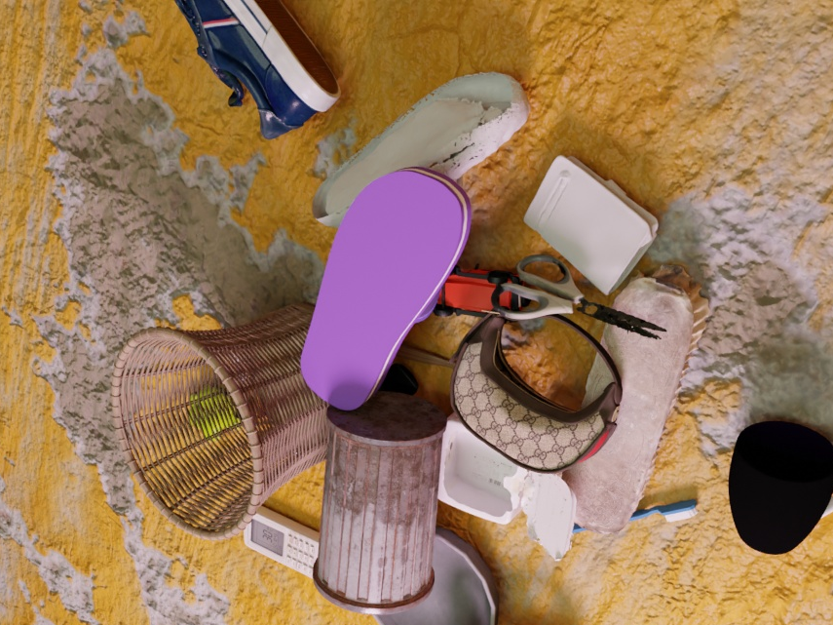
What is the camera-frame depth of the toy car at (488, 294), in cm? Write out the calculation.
Edges: (437, 301), (531, 303)
Physical size parallel to the image plane ≈ 9.2 cm
Size in the image = √((531 - 437)² + (303 - 301)²) = 94 px
Focal length ≈ 890 px
Distance = focal length · physical size / size in the image = 890 · 9.2 / 94 = 87.1 cm
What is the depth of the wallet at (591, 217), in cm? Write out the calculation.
Edges: (542, 181), (637, 262)
Physical size parallel to the image plane ≈ 11.5 cm
Size in the image = √((637 - 542)² + (262 - 181)²) = 125 px
Distance = focal length · physical size / size in the image = 890 · 11.5 / 125 = 81.9 cm
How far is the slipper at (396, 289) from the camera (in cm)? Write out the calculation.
Edges: (433, 170), (319, 398)
Physical size parallel to the image plane ≈ 24.3 cm
Size in the image = √((433 - 319)² + (398 - 170)²) = 255 px
Distance = focal length · physical size / size in the image = 890 · 24.3 / 255 = 84.8 cm
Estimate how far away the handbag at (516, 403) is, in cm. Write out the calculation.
Edges: (450, 391), (623, 392)
Physical size parallel to the image plane ≈ 16.2 cm
Size in the image = √((623 - 450)² + (392 - 391)²) = 173 px
Distance = focal length · physical size / size in the image = 890 · 16.2 / 173 = 83.3 cm
